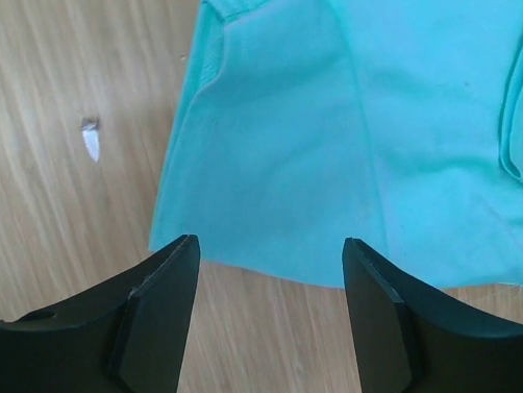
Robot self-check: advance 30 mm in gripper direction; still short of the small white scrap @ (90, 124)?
yes
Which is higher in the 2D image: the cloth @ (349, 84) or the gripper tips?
The cloth @ (349, 84) is higher in the 2D image.
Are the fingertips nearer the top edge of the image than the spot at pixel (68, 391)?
Yes.
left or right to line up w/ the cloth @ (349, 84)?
Easy: right.
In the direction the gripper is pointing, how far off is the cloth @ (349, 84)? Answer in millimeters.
113 mm from the fingertips.
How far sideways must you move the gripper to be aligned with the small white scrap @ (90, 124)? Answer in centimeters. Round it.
It's 9 cm left.
